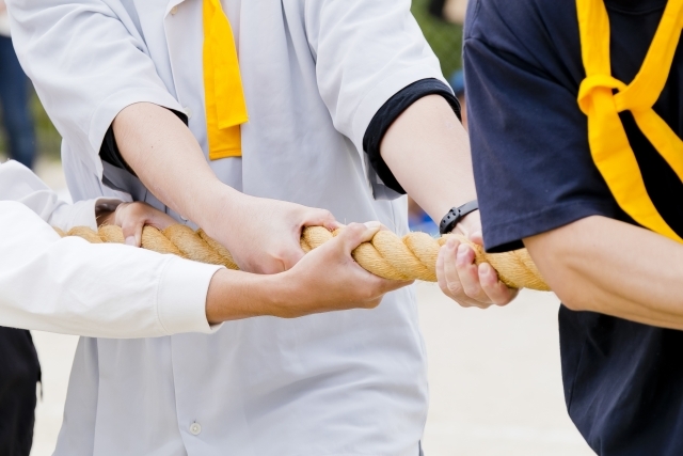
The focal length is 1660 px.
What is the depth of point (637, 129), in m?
1.52
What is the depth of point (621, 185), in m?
1.49
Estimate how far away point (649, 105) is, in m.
1.49
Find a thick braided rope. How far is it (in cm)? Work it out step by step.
Pixel: (365, 254)
Opposite edges: (62, 233), (536, 267)
Size in pixels = √((536 − 62)² + (267 − 233)²) = 475 px
Real size ≈ 50.4 cm
Depth = focal length × real size ÷ size in pixels = 1660 × 50.4 ÷ 475 = 176.1 cm
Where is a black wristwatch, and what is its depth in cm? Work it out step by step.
Pixel: (457, 216)
Opposite edges: (439, 231), (476, 201)
Size in pixels = √((476 − 439)² + (231 − 201)²) = 48 px
Real size ≈ 5.2 cm
Depth = focal length × real size ÷ size in pixels = 1660 × 5.2 ÷ 48 = 179.8 cm
